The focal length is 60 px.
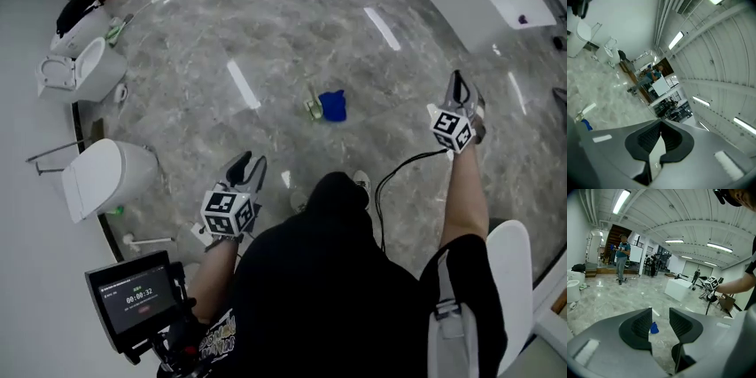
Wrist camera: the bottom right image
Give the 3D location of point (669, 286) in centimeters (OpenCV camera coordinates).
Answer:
(28.4, 9.9, 197.1)

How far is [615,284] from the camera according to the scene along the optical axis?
160.2cm

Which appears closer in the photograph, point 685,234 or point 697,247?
point 685,234

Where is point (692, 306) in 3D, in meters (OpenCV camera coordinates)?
(1.053, 0.784, 1.696)

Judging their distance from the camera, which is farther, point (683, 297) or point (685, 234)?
point (685, 234)

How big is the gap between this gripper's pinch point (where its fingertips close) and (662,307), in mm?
1362

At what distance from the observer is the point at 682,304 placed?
166.1 cm

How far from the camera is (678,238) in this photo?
2.650m

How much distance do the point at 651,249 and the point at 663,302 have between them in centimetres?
597.7

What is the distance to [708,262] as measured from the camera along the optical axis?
383.1cm

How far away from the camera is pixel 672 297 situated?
1.952 m

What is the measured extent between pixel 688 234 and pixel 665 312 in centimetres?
333.9

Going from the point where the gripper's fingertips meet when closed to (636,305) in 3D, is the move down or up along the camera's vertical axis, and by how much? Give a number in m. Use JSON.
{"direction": "down", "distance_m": 0.451}

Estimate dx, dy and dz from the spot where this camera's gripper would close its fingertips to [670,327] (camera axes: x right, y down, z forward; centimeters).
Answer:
(16.7, 76.5, 76.5)

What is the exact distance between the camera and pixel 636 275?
324.3cm

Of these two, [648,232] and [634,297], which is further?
[648,232]

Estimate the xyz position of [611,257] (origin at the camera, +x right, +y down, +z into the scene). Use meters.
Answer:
(-3.797, -1.976, 3.095)

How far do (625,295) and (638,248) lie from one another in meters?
2.604

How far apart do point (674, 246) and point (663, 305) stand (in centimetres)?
463.6

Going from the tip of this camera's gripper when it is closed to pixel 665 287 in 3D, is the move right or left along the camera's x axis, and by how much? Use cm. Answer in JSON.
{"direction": "right", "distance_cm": 18.4}

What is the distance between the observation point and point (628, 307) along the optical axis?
40.23 inches

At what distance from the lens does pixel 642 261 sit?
3.313 m

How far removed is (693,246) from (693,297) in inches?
116.50

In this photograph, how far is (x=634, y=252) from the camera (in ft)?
8.323

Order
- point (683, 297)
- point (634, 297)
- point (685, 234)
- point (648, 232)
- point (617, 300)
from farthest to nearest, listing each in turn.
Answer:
point (648, 232), point (685, 234), point (683, 297), point (634, 297), point (617, 300)

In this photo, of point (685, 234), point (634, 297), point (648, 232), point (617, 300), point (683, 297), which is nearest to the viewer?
point (617, 300)

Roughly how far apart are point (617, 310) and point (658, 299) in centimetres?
107.1
